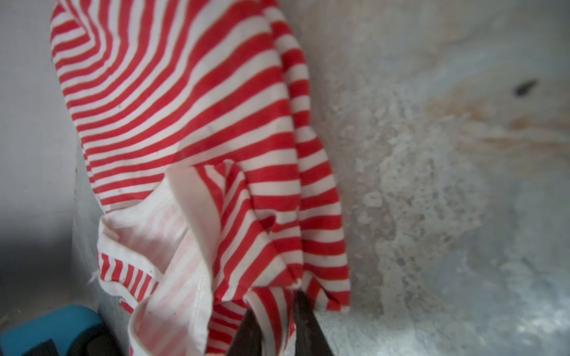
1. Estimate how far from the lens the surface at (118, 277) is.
0.145 metres.
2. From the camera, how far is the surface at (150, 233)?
0.125 metres.
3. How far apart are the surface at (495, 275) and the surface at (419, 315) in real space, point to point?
0.027 metres.
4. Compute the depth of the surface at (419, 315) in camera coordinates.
0.074 metres.
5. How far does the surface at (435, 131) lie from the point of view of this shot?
0.062 metres.
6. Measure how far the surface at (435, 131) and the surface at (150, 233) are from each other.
0.149 metres.
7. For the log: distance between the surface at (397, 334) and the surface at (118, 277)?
0.176 metres.
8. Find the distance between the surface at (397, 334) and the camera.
0.079 metres.
